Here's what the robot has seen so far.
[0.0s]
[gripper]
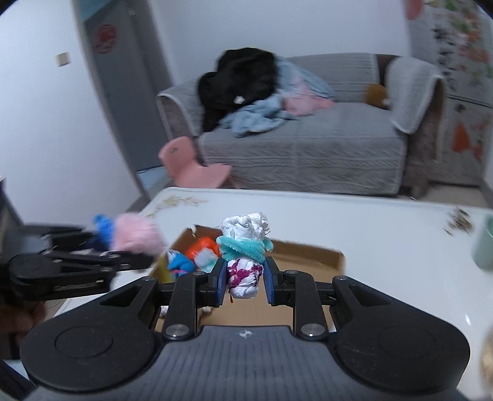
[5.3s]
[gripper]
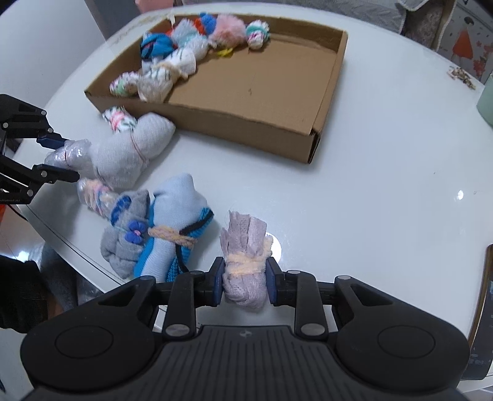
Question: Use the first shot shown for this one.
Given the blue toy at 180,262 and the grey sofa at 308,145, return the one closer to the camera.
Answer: The blue toy.

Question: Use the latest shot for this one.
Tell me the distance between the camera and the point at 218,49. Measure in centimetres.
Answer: 22.0cm.

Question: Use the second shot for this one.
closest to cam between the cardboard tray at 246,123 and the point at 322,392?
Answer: The point at 322,392.

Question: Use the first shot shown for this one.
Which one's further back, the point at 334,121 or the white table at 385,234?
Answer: The point at 334,121.

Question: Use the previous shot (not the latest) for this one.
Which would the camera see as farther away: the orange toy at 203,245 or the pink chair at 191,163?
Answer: The pink chair.

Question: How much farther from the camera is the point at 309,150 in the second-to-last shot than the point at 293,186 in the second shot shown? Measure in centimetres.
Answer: 62.8cm.

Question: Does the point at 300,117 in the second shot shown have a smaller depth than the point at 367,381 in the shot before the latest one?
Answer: No.

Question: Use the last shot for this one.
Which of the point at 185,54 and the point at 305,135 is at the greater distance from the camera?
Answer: The point at 185,54.

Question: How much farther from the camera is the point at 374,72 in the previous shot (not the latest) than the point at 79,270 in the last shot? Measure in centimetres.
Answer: 57.9cm.

